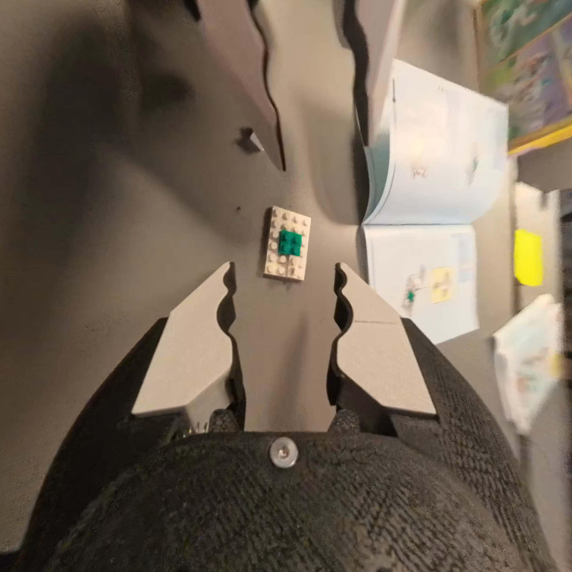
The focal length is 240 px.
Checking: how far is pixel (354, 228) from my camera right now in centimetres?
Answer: 20.8
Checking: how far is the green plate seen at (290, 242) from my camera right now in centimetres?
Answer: 17.3
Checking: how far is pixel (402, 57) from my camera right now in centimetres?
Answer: 24.0
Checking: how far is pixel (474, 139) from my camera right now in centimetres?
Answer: 22.4
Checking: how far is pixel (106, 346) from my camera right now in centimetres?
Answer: 12.7
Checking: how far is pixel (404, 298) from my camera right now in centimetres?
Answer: 23.3
